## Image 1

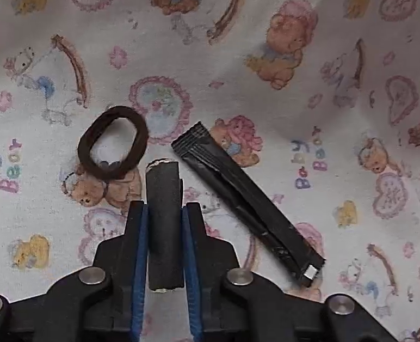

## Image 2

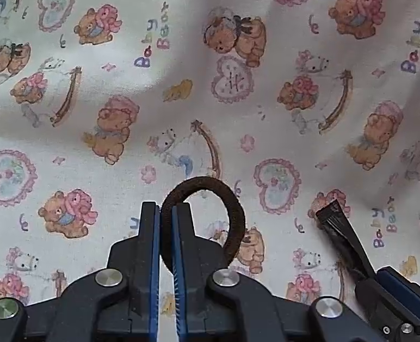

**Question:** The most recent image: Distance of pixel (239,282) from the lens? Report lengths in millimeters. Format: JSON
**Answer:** {"estimate_mm": 77}

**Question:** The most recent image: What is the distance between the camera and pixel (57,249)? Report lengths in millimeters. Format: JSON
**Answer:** {"estimate_mm": 169}

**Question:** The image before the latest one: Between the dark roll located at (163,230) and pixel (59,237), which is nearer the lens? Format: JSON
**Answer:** {"estimate": "dark roll located at (163,230)"}

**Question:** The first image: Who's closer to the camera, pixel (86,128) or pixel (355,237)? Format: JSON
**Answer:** {"estimate": "pixel (86,128)"}

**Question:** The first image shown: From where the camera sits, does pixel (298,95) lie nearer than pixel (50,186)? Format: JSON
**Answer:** {"estimate": false}

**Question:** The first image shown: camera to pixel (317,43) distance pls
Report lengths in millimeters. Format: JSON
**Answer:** {"estimate_mm": 152}

